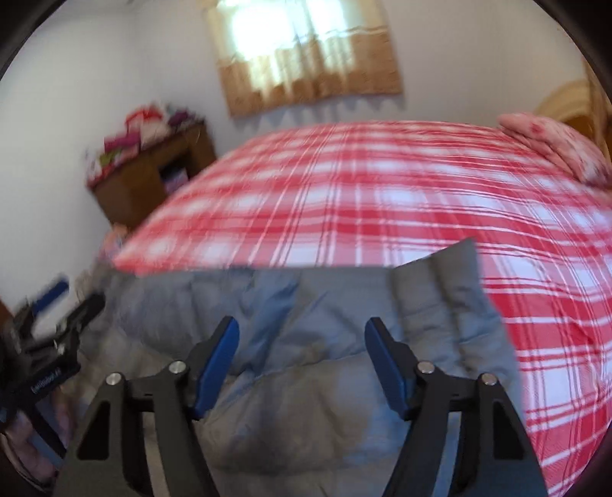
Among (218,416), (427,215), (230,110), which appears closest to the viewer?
(218,416)

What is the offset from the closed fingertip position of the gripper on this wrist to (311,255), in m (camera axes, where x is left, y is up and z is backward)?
(-0.020, 0.045, -0.207)

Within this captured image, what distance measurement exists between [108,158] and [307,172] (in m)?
1.73

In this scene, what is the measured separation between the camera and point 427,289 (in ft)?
0.70

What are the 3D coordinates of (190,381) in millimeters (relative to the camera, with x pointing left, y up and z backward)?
(39, -44, -71)

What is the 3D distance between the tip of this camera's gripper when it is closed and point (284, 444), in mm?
114

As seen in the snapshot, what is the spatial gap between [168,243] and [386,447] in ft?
1.74

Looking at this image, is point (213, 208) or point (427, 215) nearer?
point (427, 215)

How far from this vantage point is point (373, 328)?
10.5 centimetres

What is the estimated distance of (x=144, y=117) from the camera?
1529 millimetres

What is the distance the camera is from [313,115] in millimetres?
1769

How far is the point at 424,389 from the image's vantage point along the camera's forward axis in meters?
0.06

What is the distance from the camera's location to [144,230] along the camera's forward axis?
0.59 metres

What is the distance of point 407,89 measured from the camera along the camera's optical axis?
54.01 inches

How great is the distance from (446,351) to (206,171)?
3.213ft

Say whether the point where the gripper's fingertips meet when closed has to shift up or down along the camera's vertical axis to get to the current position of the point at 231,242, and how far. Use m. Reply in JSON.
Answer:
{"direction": "up", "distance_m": 0.072}

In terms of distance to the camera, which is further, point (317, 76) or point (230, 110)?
point (230, 110)

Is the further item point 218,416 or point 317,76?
point 317,76

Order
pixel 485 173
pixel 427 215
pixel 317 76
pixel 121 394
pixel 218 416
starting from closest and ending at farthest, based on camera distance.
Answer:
pixel 121 394 → pixel 218 416 → pixel 427 215 → pixel 485 173 → pixel 317 76

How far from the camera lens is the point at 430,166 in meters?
0.49

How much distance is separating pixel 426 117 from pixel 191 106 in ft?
7.40

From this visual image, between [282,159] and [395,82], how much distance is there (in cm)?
151.0

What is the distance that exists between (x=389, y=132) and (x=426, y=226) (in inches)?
26.17

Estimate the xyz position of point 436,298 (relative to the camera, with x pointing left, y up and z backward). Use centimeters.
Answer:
(-14.1, -3.7, -20.5)

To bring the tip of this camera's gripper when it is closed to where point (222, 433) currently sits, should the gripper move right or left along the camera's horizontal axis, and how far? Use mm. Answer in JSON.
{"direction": "left", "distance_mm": 69}

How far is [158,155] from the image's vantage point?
1.50 m

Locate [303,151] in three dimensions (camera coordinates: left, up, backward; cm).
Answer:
(-2.1, 37.9, -74.3)
